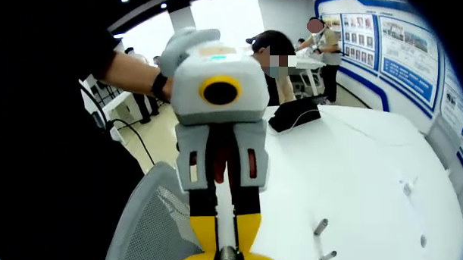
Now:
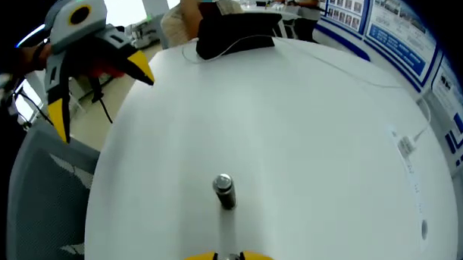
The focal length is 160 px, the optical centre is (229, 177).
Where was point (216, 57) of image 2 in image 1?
[285, 131]
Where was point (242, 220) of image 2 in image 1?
[324, 239]
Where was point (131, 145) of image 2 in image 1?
hidden
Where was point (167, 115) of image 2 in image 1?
[269, 179]
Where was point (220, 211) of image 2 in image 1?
[313, 236]
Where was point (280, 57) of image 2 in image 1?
[327, 130]
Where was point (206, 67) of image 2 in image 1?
[282, 140]
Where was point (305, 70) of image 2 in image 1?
[345, 142]
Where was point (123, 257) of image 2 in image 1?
out of view
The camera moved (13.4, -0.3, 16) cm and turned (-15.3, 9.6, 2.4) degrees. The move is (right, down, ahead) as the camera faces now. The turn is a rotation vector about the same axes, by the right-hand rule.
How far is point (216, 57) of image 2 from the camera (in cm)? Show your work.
Same point in image 1: (285, 131)
Lens distortion: too large to triangulate
Depth by eye ≈ 31.5 cm
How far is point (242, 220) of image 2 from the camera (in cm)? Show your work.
Same point in image 1: (324, 239)
Lens distortion: too large to triangulate
Depth by eye ≈ 15.8 cm
